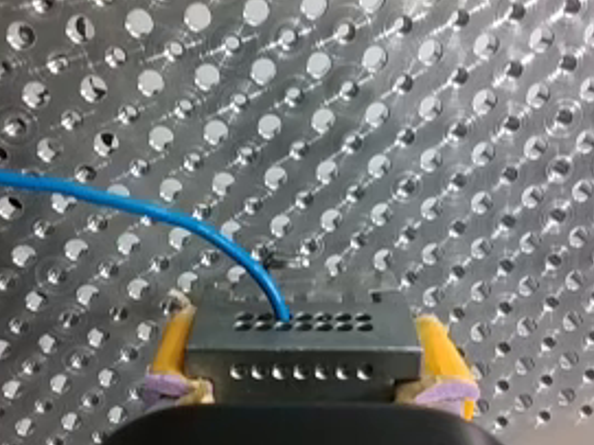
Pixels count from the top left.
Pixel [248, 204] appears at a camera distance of 10.1 inches.
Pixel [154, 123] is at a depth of 9.5 inches.
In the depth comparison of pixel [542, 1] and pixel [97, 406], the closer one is pixel [542, 1].
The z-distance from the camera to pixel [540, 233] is 10.7 inches.
